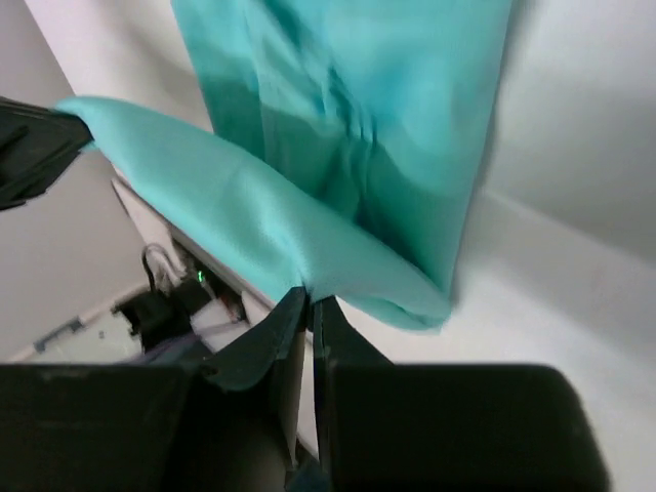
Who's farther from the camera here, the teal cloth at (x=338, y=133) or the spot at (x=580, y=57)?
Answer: the teal cloth at (x=338, y=133)
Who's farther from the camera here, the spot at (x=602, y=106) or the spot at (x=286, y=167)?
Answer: the spot at (x=286, y=167)
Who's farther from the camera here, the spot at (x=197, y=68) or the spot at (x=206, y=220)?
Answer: the spot at (x=197, y=68)
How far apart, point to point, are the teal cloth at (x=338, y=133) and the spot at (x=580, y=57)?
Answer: My estimate is 12.2 cm.
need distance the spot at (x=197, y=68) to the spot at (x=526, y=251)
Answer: Best guess: 24.5 cm.
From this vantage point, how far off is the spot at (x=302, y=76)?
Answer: It's roughly 21.9 cm from the lens.
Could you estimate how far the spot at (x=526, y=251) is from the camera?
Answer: 19.6 cm.
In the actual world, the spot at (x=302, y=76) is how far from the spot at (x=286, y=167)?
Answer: 6.1 cm
